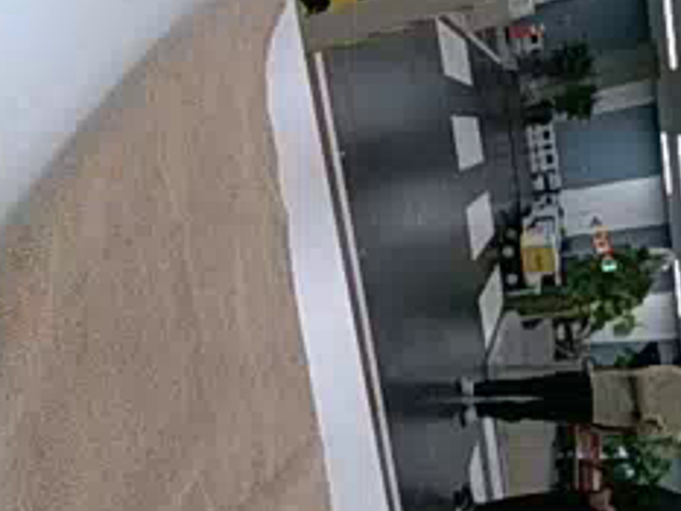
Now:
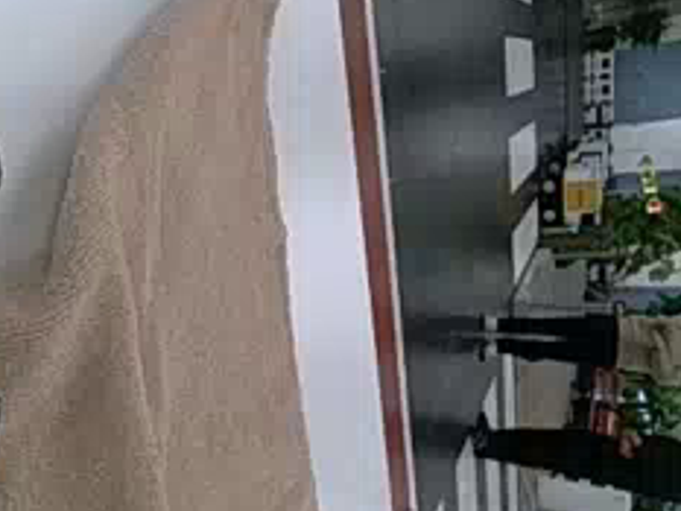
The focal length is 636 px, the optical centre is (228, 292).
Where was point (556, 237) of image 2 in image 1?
[521, 299]
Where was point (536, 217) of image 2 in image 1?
[499, 281]
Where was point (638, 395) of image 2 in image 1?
[619, 451]
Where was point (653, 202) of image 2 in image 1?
[607, 261]
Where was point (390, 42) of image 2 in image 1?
[347, 127]
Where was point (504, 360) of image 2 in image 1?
[484, 424]
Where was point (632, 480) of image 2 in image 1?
out of view
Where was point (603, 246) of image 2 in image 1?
[566, 305]
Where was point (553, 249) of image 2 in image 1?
[519, 311]
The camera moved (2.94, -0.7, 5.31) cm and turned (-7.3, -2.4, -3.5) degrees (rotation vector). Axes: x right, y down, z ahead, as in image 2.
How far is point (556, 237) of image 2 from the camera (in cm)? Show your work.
Match in image 1: (521, 299)
Lens distortion: small
With the camera's turn undone = (521, 299) rotated by (7.3, 2.4, 3.5) degrees = (557, 236)
Shift in x = 557 - 556 = 1 px, too small to triangulate
Estimated depth ~ 790.6 cm
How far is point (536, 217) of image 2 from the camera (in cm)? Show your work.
Match in image 1: (499, 281)
Lens distortion: small
With the camera's turn undone = (499, 281) rotated by (7.3, 2.4, 3.5) degrees = (536, 216)
Shift in y = 216 - 217 = -1 px, too small to triangulate
Estimated depth ~ 771.5 cm
